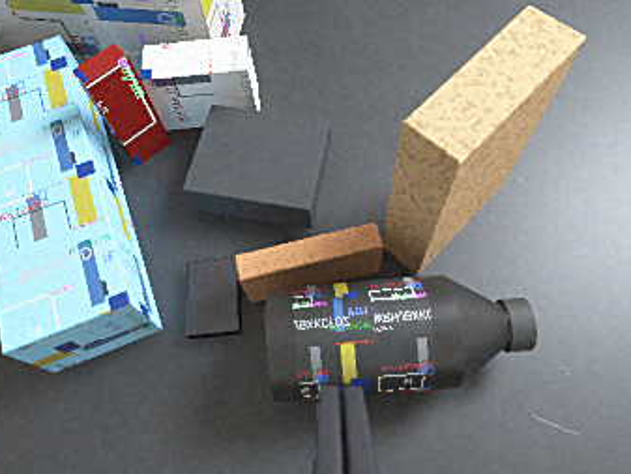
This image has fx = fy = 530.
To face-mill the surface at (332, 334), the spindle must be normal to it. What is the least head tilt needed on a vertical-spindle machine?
Approx. 8 degrees.
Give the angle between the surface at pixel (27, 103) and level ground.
Approx. 0 degrees.
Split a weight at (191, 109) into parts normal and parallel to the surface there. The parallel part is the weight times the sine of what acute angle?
Approx. 90 degrees.
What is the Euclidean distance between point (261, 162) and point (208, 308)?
Approx. 4.1 inches.
